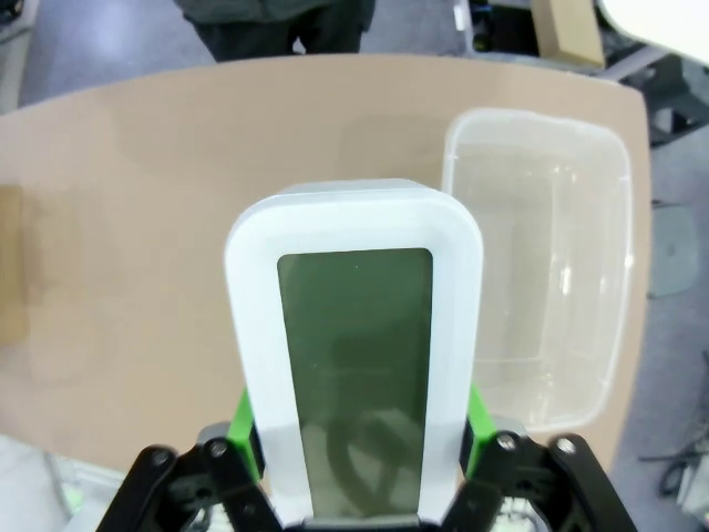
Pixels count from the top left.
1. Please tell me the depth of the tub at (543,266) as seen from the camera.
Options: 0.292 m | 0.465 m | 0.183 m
0.465 m
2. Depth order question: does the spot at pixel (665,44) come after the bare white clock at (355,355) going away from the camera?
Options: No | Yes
Yes
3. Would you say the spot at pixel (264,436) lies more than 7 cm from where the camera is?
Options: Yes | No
Yes
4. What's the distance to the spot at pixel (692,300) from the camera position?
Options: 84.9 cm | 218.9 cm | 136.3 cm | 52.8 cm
136.3 cm
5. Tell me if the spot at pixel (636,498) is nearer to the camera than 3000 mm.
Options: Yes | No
Yes
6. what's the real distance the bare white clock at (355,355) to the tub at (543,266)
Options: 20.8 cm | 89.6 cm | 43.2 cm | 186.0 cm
43.2 cm
